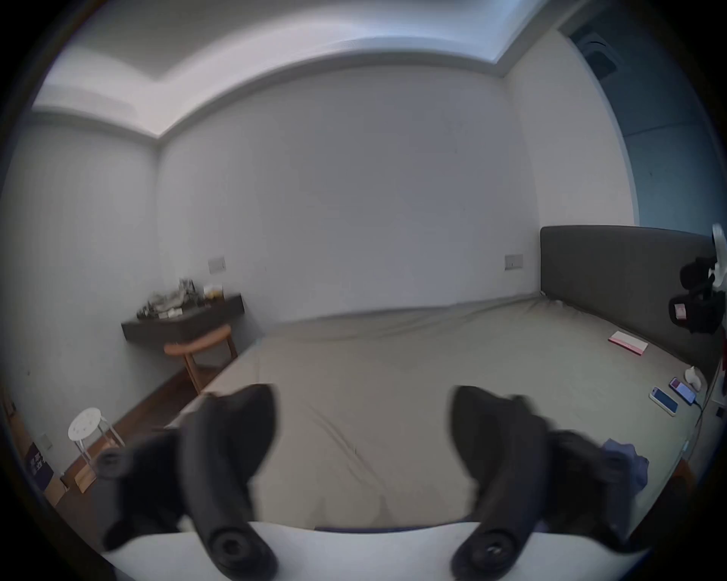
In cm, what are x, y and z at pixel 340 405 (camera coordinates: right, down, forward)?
(-7.1, 35.0, 59.9)

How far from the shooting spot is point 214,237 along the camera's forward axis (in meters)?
1.366

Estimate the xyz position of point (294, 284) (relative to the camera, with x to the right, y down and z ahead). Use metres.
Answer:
(-0.473, -0.050, 1.415)

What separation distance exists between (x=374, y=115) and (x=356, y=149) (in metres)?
0.295

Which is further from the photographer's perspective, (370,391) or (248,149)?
(248,149)

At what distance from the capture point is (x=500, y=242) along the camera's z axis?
127.9cm

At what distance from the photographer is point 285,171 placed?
1.250 meters

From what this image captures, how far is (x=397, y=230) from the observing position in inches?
51.45

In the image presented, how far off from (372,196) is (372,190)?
35mm

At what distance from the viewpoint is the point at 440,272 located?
4.427ft

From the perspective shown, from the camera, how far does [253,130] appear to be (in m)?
1.174

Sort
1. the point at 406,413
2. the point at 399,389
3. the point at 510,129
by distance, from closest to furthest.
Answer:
the point at 406,413 → the point at 399,389 → the point at 510,129

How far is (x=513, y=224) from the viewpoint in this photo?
124.3cm

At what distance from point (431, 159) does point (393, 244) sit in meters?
0.634

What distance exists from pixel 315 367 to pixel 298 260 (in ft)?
2.568

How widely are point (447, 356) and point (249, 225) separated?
1.460 m

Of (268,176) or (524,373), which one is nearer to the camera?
(524,373)

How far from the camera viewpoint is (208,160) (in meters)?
1.227

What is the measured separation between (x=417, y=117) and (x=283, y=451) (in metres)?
1.827

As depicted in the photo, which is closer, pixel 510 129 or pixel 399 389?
pixel 399 389

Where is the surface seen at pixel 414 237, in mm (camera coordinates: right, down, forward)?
(316, -343, 1311)

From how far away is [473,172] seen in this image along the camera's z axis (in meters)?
1.187

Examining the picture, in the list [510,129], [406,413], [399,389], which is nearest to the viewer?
[406,413]
